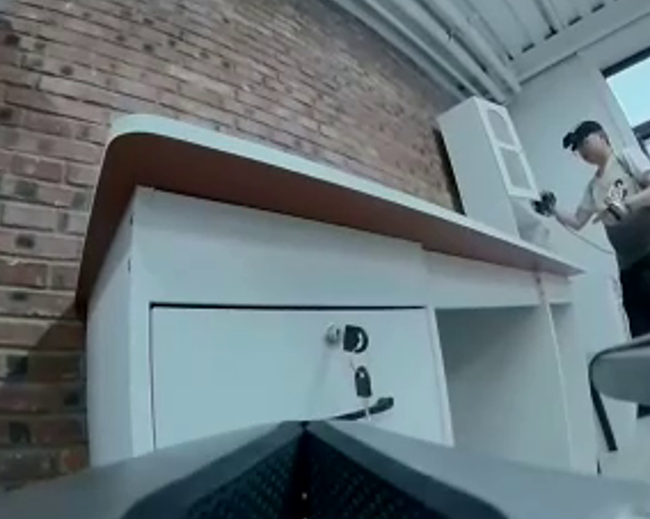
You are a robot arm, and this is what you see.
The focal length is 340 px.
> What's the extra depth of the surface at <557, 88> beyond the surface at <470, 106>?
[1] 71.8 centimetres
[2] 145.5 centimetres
[1]
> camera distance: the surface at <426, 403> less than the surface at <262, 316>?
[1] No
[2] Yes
[1]
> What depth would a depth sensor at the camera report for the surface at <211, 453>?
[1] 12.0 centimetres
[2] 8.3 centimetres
[2]
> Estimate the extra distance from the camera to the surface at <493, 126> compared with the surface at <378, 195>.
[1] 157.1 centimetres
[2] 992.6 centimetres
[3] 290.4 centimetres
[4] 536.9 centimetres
[1]
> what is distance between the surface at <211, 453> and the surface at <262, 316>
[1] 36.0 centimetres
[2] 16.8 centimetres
[2]
